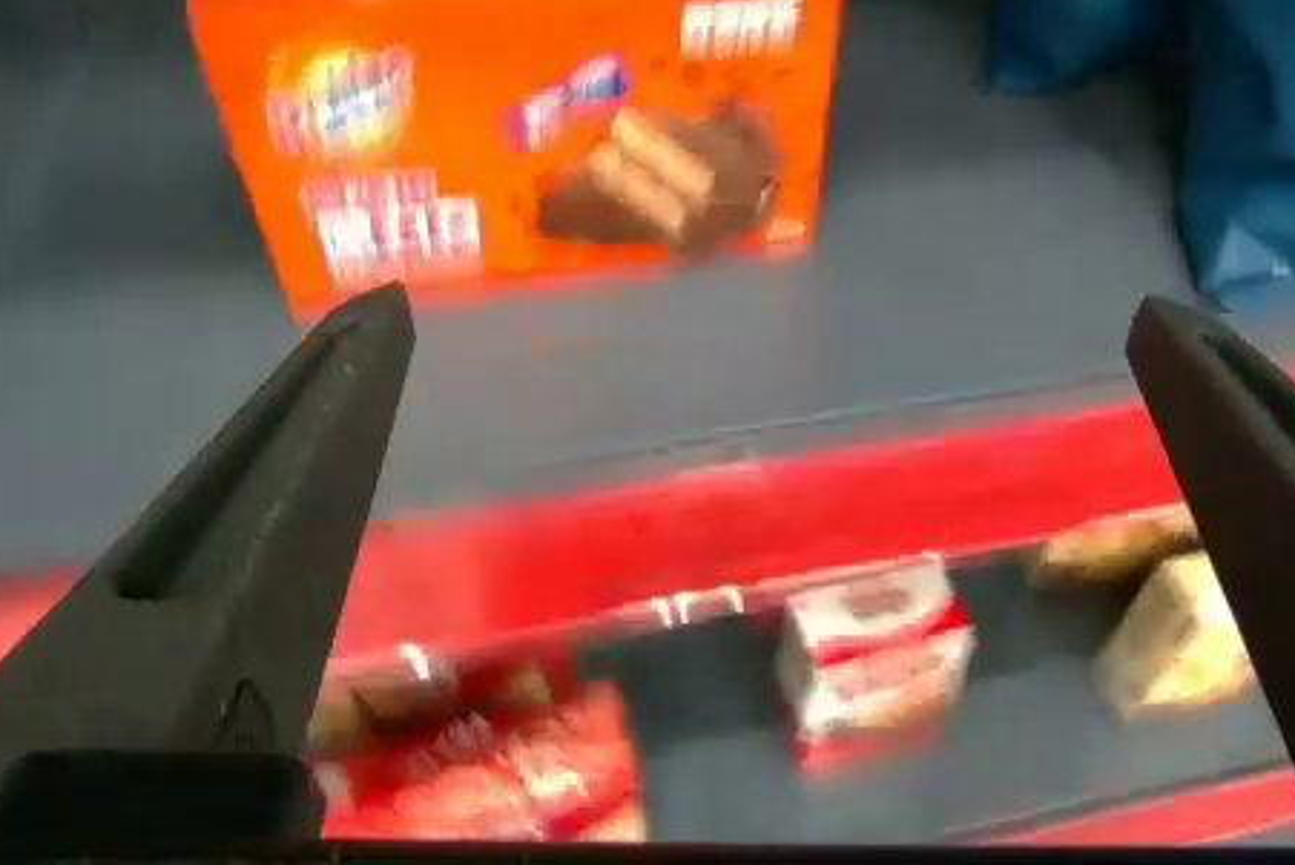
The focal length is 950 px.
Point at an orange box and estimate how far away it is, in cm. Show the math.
Location: (526, 99)
Endpoints: (228, 129), (827, 99)
Apparent size = sqrt((827 - 228)^2 + (129 - 99)^2) = 600 px
Physical size ≈ 17.9 cm
Depth = focal length * physical size / apparent size = 950 * 17.9 / 600 = 28.3 cm
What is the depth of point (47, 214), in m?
0.350
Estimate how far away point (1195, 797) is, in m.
0.617
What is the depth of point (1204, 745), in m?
0.641
